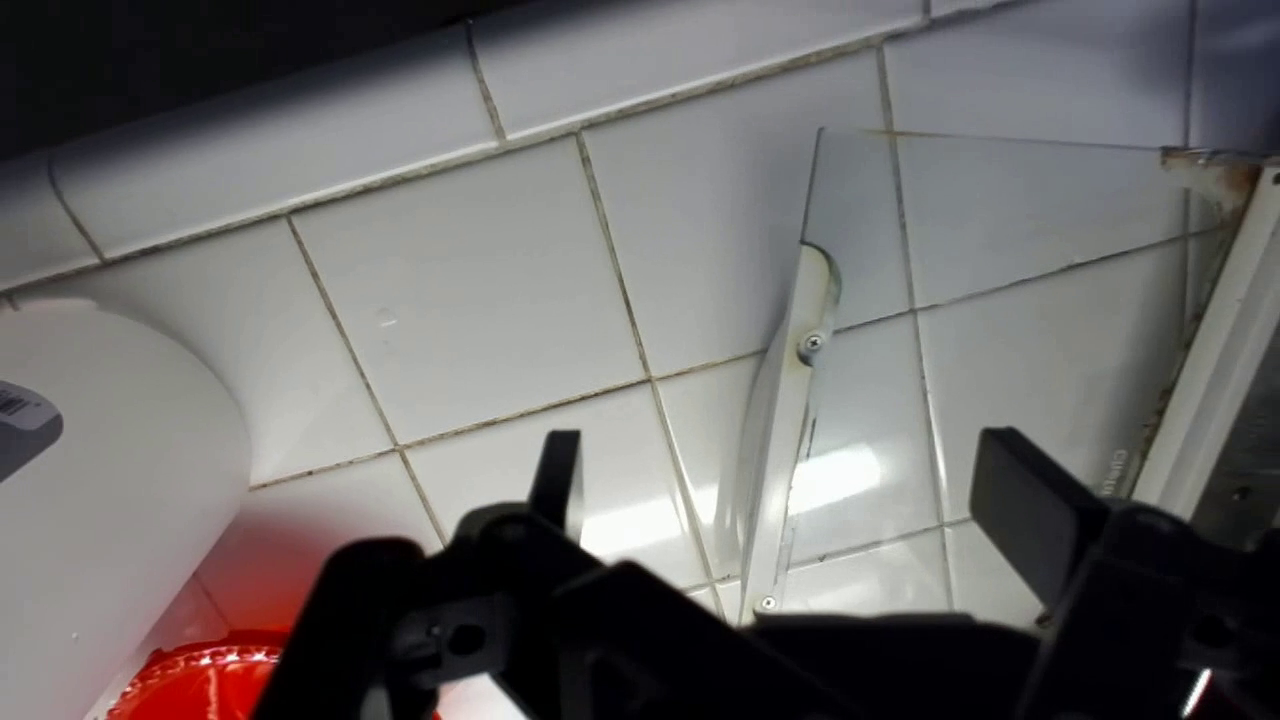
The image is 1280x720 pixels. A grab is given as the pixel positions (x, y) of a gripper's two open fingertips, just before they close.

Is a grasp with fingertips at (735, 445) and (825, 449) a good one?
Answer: Yes

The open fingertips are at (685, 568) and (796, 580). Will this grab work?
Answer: No

